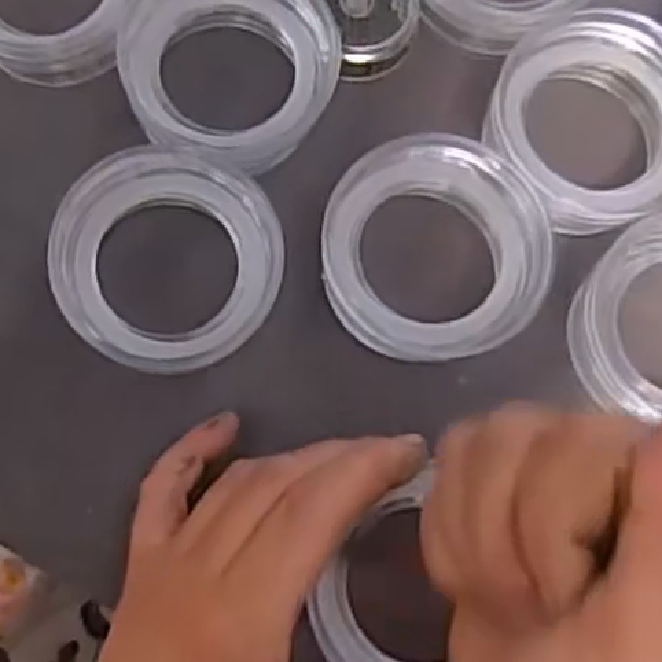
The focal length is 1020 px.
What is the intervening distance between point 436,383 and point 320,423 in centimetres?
3.9

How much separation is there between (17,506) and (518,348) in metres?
0.168

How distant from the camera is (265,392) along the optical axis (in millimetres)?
328

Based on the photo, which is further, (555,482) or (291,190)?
(291,190)

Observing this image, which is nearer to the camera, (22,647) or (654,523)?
(654,523)

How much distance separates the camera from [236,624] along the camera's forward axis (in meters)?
0.255

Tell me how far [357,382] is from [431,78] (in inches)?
4.32

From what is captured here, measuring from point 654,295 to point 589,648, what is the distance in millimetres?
184

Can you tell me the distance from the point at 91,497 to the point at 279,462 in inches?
2.80

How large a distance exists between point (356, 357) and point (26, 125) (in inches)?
5.65

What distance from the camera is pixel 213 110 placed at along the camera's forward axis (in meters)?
0.335

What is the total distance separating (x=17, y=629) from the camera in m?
0.410

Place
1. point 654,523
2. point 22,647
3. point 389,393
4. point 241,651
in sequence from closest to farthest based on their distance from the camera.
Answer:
1. point 654,523
2. point 241,651
3. point 389,393
4. point 22,647

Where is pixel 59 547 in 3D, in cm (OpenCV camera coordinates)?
(-8.5, 6.7, 31.5)

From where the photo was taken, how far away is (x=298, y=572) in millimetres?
262

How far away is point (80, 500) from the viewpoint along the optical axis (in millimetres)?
318

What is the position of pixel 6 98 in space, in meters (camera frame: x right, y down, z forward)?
(-0.116, -0.083, 0.354)

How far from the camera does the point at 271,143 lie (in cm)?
32.9

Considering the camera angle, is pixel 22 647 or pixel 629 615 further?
pixel 22 647

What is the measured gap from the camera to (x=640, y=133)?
36.4 cm

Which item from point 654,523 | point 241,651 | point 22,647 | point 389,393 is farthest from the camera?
point 22,647

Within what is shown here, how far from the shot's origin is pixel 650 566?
188 millimetres

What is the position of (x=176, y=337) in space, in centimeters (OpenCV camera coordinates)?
(-4.7, 0.2, 30.8)
